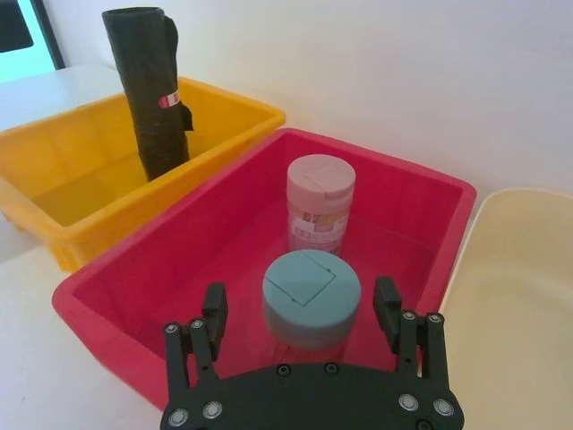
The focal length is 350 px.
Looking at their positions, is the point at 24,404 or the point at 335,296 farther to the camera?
the point at 24,404

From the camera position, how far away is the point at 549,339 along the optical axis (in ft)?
0.806

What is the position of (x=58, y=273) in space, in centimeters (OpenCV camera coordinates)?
(-18.2, 4.7, 27.7)

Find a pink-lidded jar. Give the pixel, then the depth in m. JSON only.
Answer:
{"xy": [320, 205], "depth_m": 0.240}

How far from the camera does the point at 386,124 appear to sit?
36.5 cm

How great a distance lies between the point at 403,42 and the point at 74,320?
0.328m

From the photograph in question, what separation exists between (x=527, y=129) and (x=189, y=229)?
286 mm

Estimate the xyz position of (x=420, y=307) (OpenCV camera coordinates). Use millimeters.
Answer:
(67, 47, 179)

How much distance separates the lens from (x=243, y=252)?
11.67 inches

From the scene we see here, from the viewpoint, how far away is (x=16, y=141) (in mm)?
305

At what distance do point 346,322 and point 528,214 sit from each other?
0.189 m

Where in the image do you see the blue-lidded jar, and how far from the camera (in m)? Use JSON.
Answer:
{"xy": [312, 295], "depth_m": 0.169}

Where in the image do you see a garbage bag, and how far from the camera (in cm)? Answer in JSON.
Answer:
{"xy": [148, 90], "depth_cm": 29.7}

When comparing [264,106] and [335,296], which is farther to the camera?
[264,106]

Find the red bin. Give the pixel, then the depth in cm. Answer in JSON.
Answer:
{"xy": [125, 305], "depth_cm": 22.1}

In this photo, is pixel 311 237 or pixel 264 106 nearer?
pixel 311 237

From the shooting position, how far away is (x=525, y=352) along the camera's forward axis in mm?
239

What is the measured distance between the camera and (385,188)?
0.303 m

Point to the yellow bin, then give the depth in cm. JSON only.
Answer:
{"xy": [80, 192], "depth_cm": 34.9}

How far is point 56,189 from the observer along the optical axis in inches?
13.73

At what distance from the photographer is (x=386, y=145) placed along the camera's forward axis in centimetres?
37.5

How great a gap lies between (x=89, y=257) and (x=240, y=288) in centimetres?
10.8
